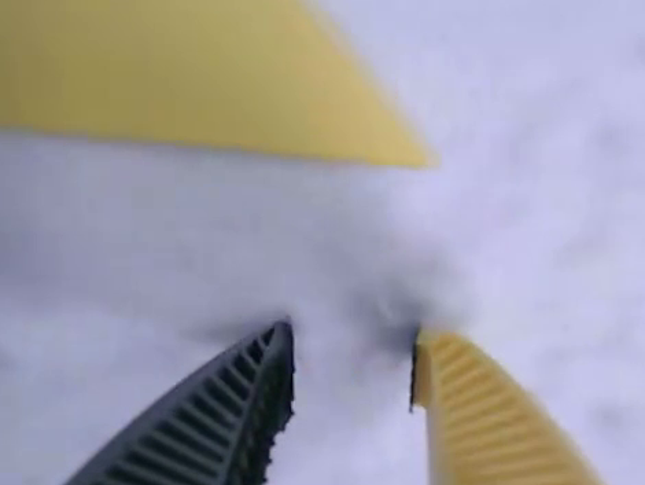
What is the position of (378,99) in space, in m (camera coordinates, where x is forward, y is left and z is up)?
(0.098, -0.009, 0.023)

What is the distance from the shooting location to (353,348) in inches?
4.70

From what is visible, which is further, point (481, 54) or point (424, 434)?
point (424, 434)

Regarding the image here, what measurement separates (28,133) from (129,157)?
1.7 cm

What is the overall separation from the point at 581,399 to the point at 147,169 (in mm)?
93

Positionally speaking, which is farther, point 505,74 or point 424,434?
point 424,434

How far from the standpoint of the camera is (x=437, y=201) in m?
0.106

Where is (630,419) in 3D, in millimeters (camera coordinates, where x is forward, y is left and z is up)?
(125, -62, -36)

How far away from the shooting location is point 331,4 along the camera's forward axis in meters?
0.092

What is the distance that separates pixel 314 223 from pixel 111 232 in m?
0.036

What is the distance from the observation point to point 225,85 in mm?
98

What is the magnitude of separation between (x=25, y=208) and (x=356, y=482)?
8.6 centimetres

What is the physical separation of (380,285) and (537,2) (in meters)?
0.053

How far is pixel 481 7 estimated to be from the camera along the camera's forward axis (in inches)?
3.60

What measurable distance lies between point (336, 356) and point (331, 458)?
0.026 meters

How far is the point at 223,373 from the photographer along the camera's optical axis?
107 millimetres

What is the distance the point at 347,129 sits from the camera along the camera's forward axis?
0.101m

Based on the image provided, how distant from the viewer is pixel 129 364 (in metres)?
0.122

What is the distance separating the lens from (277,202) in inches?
4.19

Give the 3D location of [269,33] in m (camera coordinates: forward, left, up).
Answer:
(0.094, 0.008, 0.032)

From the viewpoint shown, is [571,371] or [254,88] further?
[571,371]
